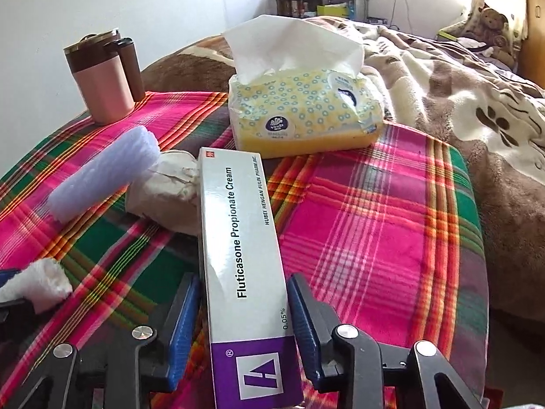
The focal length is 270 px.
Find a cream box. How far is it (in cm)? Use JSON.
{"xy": [241, 274], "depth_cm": 11.3}
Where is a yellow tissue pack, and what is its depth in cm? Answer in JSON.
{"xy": [303, 115], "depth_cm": 19.9}
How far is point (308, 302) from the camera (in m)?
0.096
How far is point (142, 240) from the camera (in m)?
0.187
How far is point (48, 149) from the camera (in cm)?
32.1
